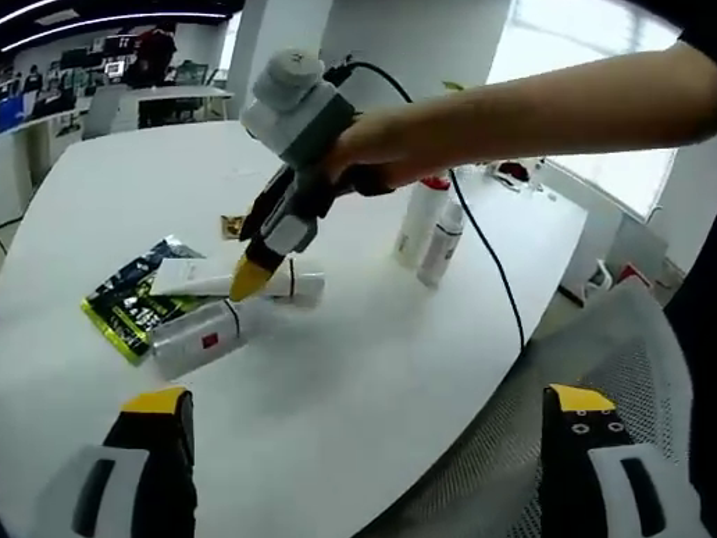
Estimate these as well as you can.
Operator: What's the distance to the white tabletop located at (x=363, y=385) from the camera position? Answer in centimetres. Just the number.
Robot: 24.4
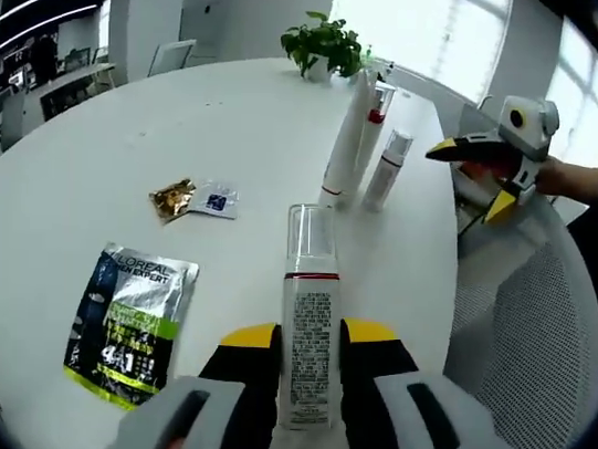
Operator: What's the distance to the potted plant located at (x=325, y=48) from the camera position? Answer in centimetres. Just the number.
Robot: 73.6
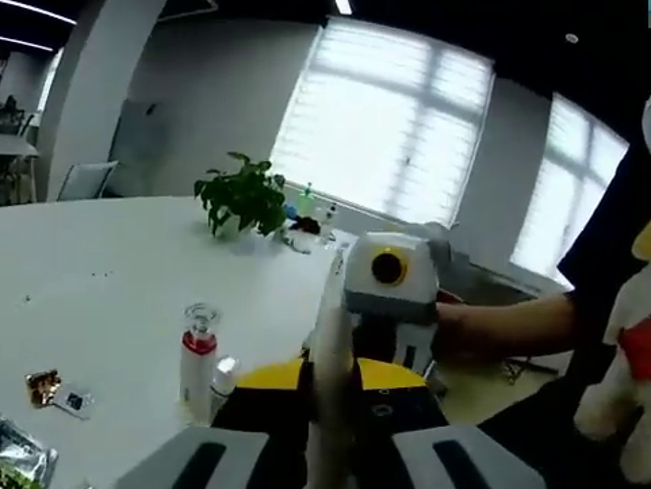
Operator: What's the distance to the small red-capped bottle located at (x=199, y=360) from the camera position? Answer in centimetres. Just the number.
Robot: 30.8
